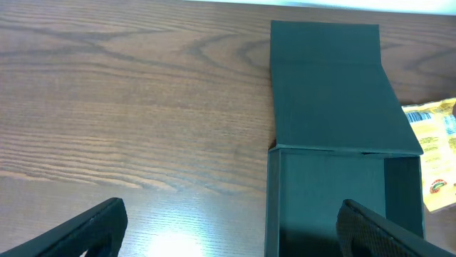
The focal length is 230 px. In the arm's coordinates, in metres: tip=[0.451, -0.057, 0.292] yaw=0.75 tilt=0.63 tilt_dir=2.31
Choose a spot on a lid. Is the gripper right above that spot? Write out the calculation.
Lid: at (338, 109)
Going straight down, the gripper lands at: (227, 179)
Gap right in the image ~ 0.172 m
Gap up in the image ~ 0.111 m
Image right, in the arm's axes = (cos(yaw), sin(yaw)) = (cos(0.75), sin(0.75)) = (0.732, 0.682)
Image up, in the arm's axes = (-sin(yaw), cos(yaw)) = (-0.682, 0.732)
Move = gap right * image right + gap up * image up = 0.172 * (0.732, 0.682) + 0.111 * (-0.682, 0.732) = (0.050, 0.199) m
Target = tip + move = (0.451, -0.057) + (0.050, 0.199) = (0.501, 0.142) m
Distance to move = sqrt(0.050**2 + 0.199**2) = 0.205 m
Lined up (within 0.02 m)? 0.205 >= 0.02, so no
